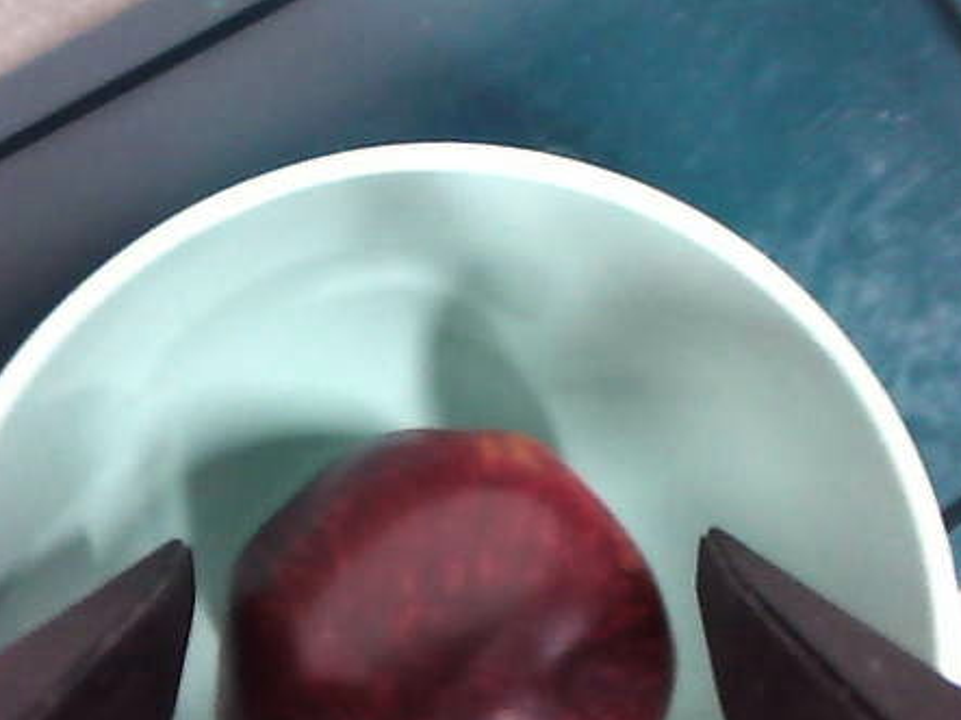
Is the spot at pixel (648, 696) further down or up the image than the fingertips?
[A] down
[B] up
[A]

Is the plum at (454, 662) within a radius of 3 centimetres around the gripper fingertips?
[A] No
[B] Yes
[B]

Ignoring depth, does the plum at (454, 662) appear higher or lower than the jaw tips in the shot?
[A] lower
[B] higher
[A]

